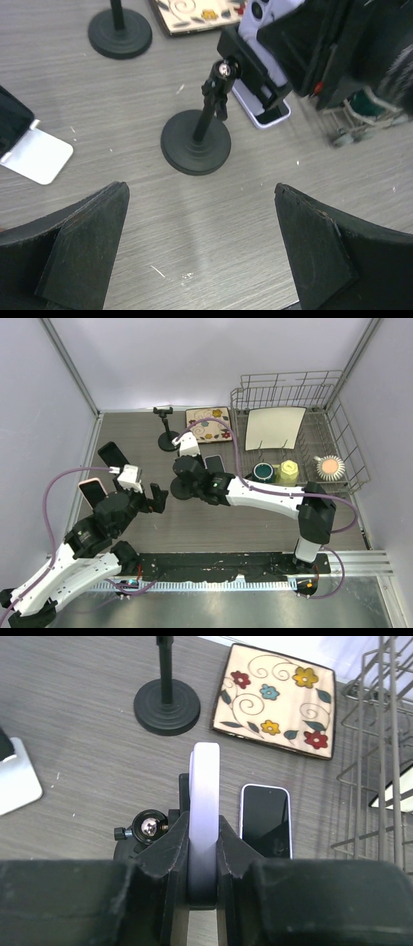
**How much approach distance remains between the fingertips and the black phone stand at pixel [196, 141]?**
18.8 centimeters

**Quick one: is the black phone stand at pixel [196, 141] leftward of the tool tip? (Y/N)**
Y

